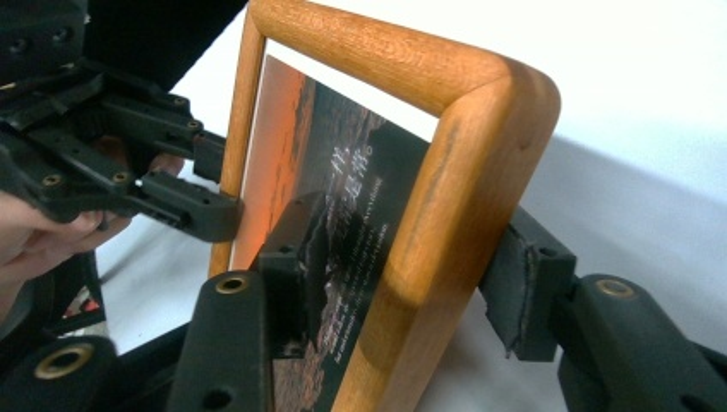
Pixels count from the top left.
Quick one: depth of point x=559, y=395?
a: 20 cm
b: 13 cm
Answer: b: 13 cm
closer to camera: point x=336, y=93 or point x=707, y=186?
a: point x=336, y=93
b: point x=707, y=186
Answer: a: point x=336, y=93
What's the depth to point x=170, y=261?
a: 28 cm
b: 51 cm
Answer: a: 28 cm
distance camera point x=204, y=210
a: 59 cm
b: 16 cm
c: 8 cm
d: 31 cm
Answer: b: 16 cm
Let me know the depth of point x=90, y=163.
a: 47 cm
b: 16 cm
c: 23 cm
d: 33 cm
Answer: b: 16 cm
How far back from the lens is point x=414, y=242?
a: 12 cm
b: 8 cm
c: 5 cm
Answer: b: 8 cm
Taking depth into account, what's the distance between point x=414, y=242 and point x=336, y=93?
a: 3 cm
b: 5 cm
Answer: b: 5 cm
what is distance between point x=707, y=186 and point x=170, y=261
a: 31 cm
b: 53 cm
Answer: a: 31 cm
